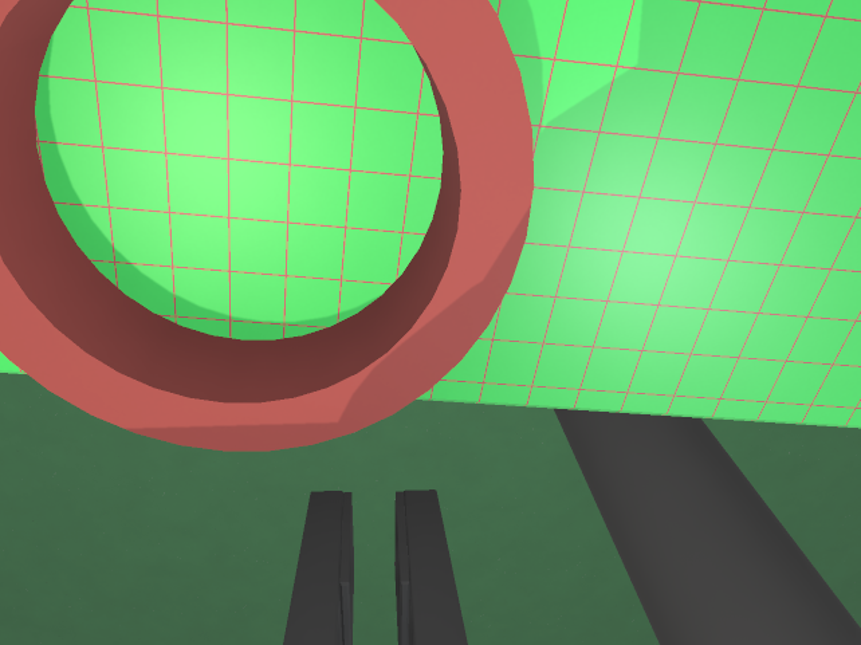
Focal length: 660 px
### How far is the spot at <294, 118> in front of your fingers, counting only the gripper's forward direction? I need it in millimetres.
Roughly 19 mm ahead of the tips.

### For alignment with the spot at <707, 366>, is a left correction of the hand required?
No.

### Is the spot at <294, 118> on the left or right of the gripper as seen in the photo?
Easy: left.

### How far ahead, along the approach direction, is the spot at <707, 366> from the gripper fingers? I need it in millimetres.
Close to 22 mm.

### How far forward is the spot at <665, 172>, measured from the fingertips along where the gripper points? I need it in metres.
The spot at <665, 172> is 0.021 m ahead.

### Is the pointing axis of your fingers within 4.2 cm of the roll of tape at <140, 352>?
No.

